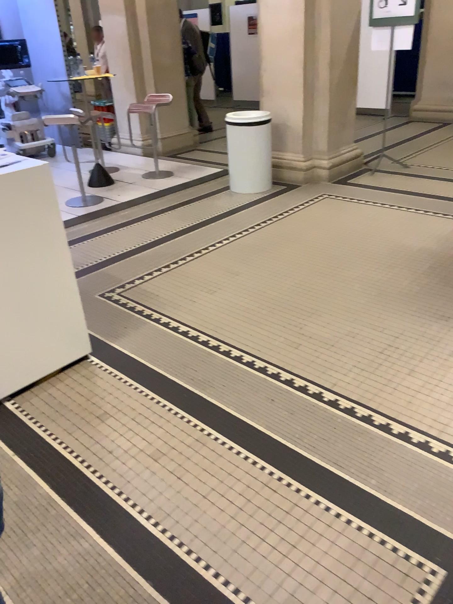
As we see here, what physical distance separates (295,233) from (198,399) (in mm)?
2129

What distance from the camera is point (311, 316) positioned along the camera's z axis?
9.38ft

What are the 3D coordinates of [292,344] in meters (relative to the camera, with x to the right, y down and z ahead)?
(0.34, 0.23, 2.62)

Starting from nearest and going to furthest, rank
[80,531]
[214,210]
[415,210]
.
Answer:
[80,531] → [415,210] → [214,210]

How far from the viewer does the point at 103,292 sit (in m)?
3.28

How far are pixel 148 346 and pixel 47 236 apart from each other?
80 centimetres

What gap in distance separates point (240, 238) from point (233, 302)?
108 centimetres

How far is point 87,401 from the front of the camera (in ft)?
7.55

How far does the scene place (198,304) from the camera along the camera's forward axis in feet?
10.0

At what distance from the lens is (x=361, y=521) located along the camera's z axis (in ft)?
5.42

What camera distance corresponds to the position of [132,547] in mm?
1612

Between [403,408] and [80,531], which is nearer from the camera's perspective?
[80,531]

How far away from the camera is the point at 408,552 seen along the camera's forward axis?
1.54m

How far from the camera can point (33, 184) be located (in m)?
2.11

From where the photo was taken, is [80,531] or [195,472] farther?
[195,472]

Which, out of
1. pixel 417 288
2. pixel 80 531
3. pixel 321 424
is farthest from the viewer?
pixel 417 288

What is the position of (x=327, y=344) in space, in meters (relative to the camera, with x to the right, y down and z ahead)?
(0.52, 0.23, 2.60)

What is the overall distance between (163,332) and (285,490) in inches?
49.9

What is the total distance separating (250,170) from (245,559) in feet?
13.0

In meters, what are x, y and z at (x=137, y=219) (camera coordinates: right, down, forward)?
(-0.83, -0.74, 4.59)

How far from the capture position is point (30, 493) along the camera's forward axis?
1.82 m

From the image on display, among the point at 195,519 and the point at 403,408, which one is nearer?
the point at 195,519

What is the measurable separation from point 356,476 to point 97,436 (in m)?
1.05
